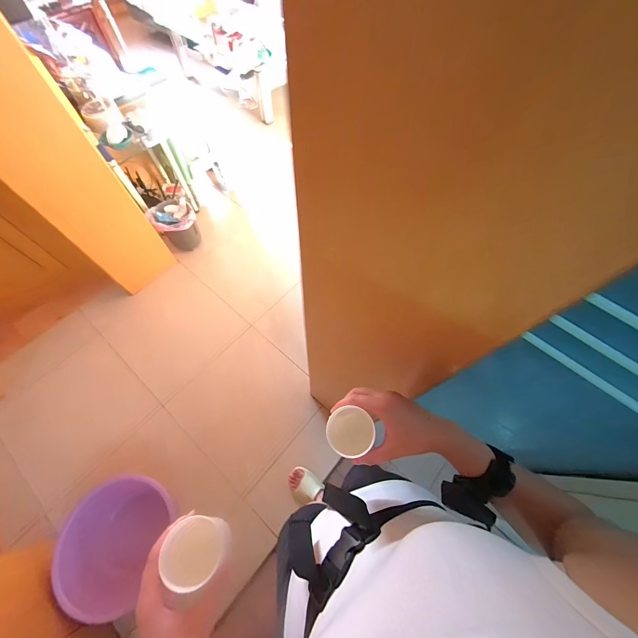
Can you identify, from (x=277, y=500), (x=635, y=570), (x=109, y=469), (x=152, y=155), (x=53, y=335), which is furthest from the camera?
(x=152, y=155)

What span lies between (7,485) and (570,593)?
6.004ft

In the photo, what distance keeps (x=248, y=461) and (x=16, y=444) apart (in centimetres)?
100.7

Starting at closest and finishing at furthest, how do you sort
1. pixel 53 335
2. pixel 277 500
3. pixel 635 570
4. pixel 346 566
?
pixel 635 570 → pixel 346 566 → pixel 277 500 → pixel 53 335

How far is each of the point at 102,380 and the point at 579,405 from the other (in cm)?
192.7

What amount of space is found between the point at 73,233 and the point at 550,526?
1.792 meters

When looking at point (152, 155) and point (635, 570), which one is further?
point (152, 155)

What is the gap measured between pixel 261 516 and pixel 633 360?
1.267 m

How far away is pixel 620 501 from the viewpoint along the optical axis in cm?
75.7

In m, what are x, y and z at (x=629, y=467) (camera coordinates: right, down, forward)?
(0.780, 0.372, 0.700)

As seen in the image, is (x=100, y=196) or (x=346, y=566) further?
(x=100, y=196)

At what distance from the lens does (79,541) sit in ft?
3.243

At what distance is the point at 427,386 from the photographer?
1.429 feet

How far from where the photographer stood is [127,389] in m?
1.462

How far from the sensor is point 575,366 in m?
0.587

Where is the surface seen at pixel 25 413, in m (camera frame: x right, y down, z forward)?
(-1.342, 0.434, 1.274)

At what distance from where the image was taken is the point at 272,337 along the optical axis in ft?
5.186

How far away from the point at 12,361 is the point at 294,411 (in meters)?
1.392

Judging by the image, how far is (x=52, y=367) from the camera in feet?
4.561

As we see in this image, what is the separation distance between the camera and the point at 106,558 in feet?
3.325

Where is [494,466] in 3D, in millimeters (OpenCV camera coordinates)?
(229, 192, 363)

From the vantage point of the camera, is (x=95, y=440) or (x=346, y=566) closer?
(x=346, y=566)

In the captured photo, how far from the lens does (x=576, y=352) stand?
566 millimetres
